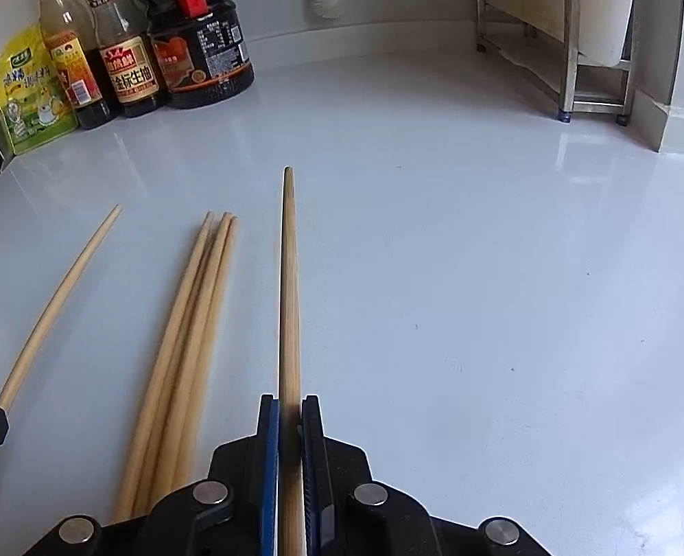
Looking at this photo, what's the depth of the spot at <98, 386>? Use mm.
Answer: 181 millimetres
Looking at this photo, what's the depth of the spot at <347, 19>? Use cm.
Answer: 45.1 centimetres
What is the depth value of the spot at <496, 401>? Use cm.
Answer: 15.9 centimetres
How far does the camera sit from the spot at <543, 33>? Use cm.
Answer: 42.6 centimetres
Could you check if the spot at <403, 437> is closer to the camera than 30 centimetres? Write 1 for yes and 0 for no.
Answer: 1
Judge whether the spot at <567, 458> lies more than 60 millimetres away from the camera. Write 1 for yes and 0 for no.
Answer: 1
